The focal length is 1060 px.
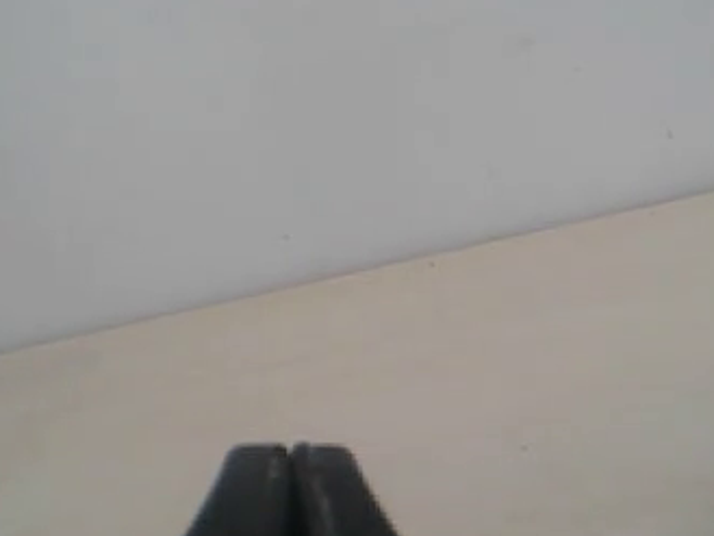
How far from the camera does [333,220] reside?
0.677 metres

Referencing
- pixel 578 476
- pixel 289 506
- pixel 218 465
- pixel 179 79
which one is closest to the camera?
pixel 289 506

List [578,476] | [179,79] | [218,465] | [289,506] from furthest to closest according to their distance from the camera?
[179,79] > [218,465] > [578,476] > [289,506]

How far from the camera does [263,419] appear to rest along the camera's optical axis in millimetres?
557

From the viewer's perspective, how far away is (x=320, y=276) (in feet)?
2.275

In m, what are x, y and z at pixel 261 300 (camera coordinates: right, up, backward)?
(-0.062, -0.021, -0.685)

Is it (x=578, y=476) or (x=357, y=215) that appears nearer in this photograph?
(x=578, y=476)

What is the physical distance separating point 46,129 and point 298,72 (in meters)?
0.154

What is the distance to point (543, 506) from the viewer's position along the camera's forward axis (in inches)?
17.79

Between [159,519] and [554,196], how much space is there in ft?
1.089

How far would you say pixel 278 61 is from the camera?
0.623m

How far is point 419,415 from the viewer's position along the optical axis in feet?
1.734

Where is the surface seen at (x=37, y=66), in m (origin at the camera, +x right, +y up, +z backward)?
(-0.185, 0.117, -0.606)

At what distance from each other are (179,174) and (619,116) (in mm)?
273

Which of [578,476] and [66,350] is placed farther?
[66,350]

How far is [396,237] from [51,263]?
0.727 feet

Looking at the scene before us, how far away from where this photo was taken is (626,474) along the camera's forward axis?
0.459 m

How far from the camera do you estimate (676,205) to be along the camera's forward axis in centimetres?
67.8

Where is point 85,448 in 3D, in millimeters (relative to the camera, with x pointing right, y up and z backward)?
(-145, -97, -568)

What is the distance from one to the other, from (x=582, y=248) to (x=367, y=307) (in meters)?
0.133

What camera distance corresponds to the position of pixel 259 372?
602 millimetres

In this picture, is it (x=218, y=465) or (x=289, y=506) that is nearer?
(x=289, y=506)

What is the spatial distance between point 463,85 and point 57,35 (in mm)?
240
